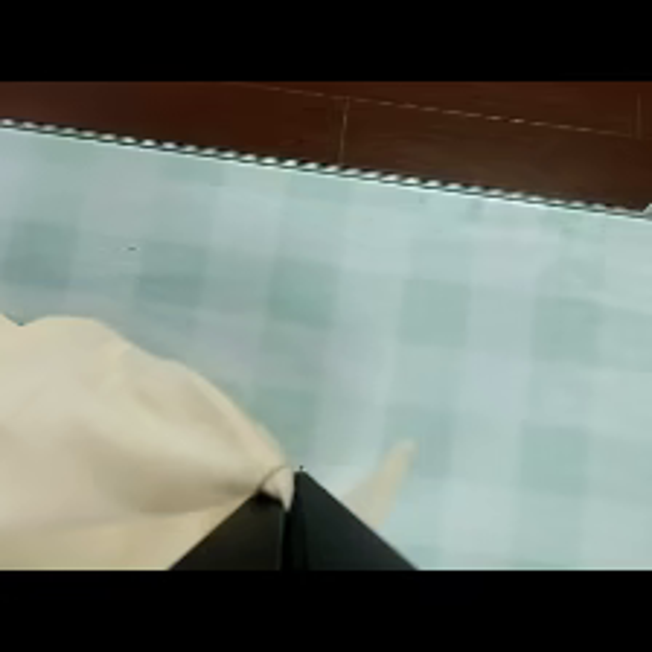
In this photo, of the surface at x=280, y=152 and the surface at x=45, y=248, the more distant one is the surface at x=280, y=152.
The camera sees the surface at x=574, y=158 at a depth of 116 cm.
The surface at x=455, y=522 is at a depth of 38 cm.
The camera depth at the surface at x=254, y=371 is 39 cm.
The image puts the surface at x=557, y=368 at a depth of 39 cm.
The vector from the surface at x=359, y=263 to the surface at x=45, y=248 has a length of 19 cm.
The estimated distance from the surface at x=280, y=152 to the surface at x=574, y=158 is 51 cm.
